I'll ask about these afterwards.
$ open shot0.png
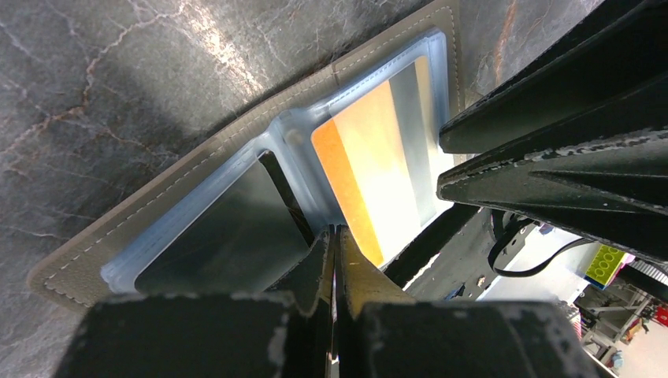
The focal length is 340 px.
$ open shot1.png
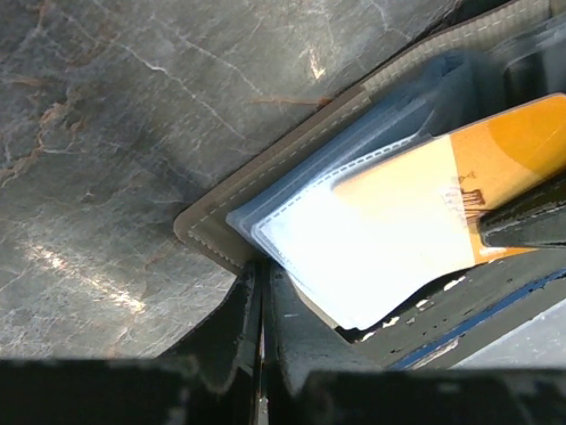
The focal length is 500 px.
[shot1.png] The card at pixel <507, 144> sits 0.12 m from the camera.
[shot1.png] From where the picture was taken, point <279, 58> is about 0.10 m away.
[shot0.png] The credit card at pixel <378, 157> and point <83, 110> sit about 0.09 m from each other.
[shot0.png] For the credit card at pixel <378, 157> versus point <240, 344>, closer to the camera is point <240, 344>.
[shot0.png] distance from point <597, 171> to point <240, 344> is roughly 0.12 m
